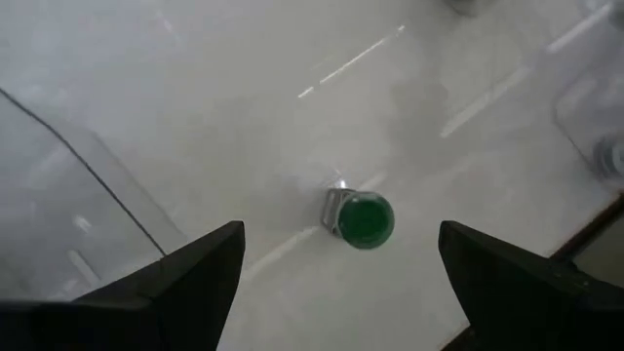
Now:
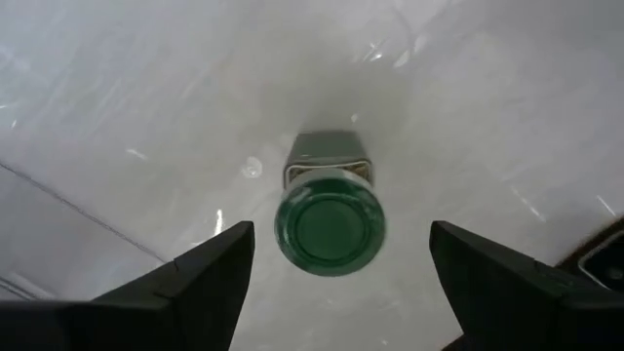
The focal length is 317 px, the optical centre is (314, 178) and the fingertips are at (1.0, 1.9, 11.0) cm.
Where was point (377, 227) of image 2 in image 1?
[390, 218]
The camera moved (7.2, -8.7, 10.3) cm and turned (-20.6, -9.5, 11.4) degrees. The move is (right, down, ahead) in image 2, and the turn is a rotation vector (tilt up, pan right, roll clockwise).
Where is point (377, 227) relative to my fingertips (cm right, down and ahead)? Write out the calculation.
Match in image 1: (390, 218)
Lens distortion: small
With the camera's turn undone = (390, 218) rotated by (20.6, 9.5, -11.4) degrees = (447, 79)
Parallax in y = 79 − 227 = -148 px
Pixels from centre = 79 − 178 = -99 px
Depth = (focal length × move down − pixels from centre × move ahead) ÷ parallax = (317 × (-8.7) − (-99) × 10.3) ÷ (-148) = (-2757.9 − (-1019.7)) ÷ (-148) = -1738.2 ÷ (-148) = 11.7 cm
Right of the camera = (x − centre x) × depth ÷ focal length = (377 − 314) × 11.7 ÷ 317 = 2.3 cm
Down from the camera = (y − centre y) × depth ÷ focal length = (227 − 178) × 11.7 ÷ 317 = 1.8 cm
Offset = (right, down, depth) − fingertips = (2.3, 1.8, 11.7) − (1.0, 1.9, 11.0) = (1.3, -0.1, 0.7) cm
Between the fingers? maybe
